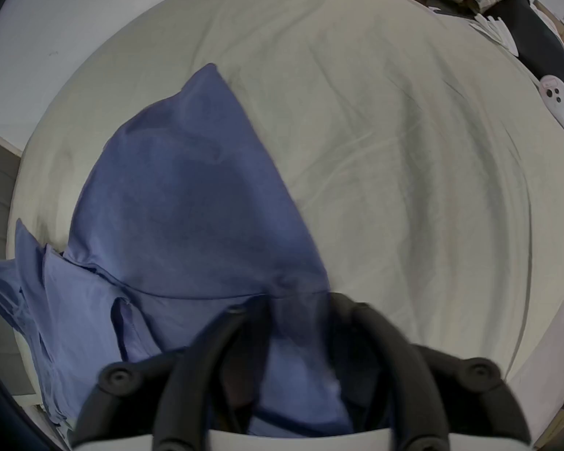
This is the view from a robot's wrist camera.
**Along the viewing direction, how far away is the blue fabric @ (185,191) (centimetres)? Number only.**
18.1

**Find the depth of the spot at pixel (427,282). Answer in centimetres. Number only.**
10.5

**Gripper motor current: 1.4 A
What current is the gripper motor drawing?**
1.4 A

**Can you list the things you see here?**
A piece of blue fabric, a pale cream cloth-covered surface and a dark two-fingered gripper are in view.

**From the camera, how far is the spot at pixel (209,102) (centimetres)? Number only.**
18.9

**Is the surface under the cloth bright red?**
No, it's pale cream.

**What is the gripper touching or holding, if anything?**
It seems to be holding blue fabric.

